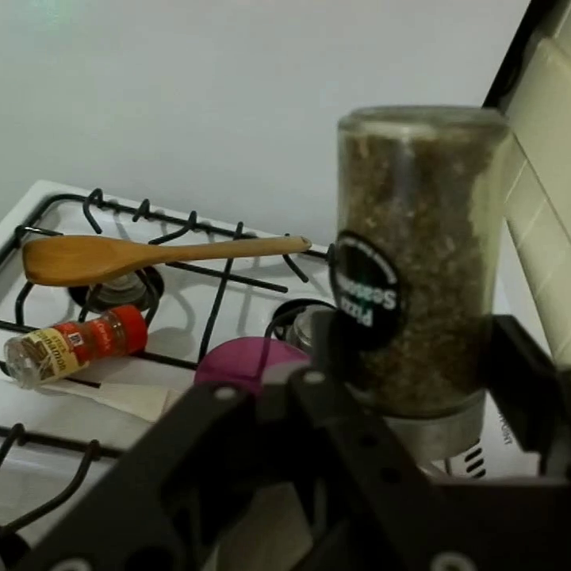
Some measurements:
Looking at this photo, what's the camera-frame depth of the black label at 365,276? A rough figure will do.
14 centimeters
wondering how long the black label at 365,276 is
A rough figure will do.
3 centimeters
